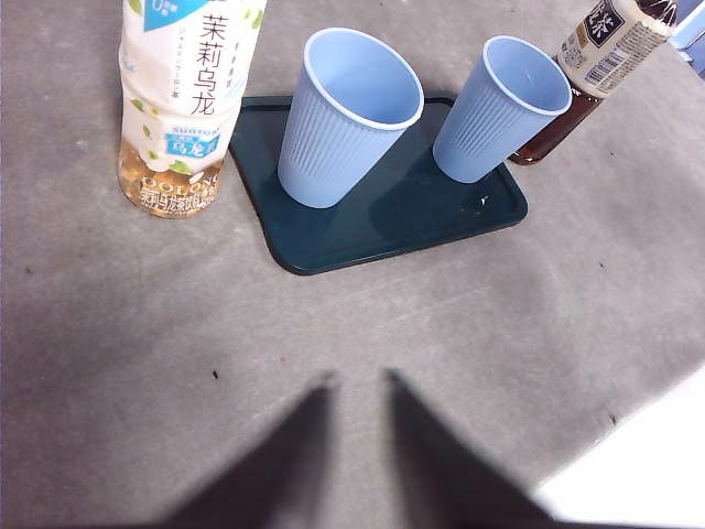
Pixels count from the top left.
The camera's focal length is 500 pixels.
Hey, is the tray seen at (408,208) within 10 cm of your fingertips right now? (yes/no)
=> No.
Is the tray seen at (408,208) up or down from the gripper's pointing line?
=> Down.
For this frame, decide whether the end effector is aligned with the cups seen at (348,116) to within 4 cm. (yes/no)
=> No.
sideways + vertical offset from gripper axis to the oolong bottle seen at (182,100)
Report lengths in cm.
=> Left: 8.9 cm, up: 6.0 cm.
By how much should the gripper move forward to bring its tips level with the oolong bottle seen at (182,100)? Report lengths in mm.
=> 156 mm.
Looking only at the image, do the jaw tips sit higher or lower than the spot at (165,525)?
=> Higher.
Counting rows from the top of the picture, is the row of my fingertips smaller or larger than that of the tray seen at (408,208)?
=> Larger.
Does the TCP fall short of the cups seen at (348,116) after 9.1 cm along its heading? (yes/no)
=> Yes.
